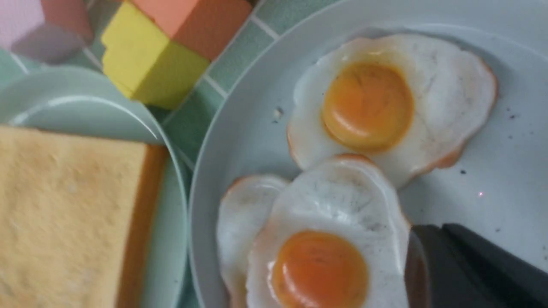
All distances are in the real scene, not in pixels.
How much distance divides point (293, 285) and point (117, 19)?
0.476ft

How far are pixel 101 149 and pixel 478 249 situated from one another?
0.18 metres

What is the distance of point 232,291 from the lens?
0.17 metres

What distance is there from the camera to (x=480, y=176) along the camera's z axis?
158mm

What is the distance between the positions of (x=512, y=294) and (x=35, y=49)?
0.825 feet

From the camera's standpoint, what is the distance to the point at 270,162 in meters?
0.18

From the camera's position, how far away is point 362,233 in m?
0.16

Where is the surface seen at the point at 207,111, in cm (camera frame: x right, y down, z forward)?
(-3.9, -2.6, 20.2)

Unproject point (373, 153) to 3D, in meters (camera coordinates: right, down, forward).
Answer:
(0.039, -0.003, 0.166)

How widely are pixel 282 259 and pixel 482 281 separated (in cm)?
9.1

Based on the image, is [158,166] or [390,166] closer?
[390,166]

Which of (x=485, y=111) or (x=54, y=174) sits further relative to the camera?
(x=54, y=174)

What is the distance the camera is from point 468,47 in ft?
0.53

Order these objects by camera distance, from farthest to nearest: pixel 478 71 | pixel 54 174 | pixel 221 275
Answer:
pixel 54 174, pixel 221 275, pixel 478 71

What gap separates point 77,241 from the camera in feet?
0.62

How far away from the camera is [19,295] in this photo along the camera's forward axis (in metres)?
0.19

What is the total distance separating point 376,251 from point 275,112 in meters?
0.08

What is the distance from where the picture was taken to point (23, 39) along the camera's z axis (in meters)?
0.21

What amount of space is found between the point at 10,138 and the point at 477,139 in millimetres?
234

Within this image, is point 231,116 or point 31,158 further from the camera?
point 31,158

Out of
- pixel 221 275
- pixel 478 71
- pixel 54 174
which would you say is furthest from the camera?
pixel 54 174

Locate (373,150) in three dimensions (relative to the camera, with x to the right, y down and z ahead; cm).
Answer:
(3.9, -0.4, 16.6)

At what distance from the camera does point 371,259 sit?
159 mm
